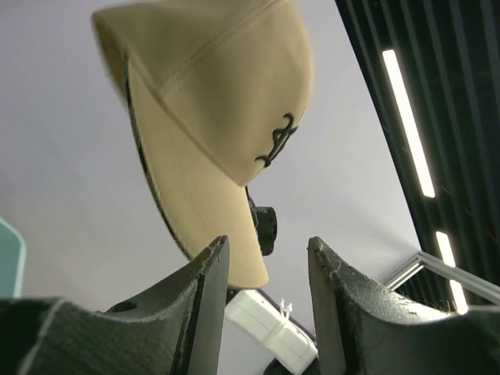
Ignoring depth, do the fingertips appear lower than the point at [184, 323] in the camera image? No.
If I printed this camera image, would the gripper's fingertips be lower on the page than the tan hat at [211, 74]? Yes.
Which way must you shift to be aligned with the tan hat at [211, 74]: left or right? Left.
